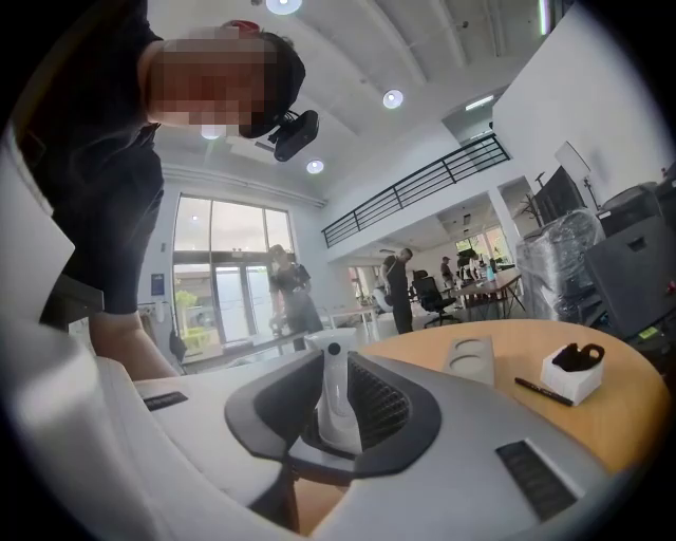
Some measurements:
Prompt: Which is closer: pixel x=258, y=219, pixel x=425, y=276?
Response: pixel x=425, y=276

Prompt: Please report the distance between the lens and pixel x=401, y=230. (in m) Digits only.
Response: 5.46

Prompt: Of pixel x=380, y=137 and pixel x=202, y=287, is the latter farther from the camera?
Response: no

Prompt: How far does the camera sit from pixel x=249, y=298? (in m) Digits only.
Response: 4.96

Prompt: Range to pixel x=388, y=159? (in m) Digits only.
Response: 5.20

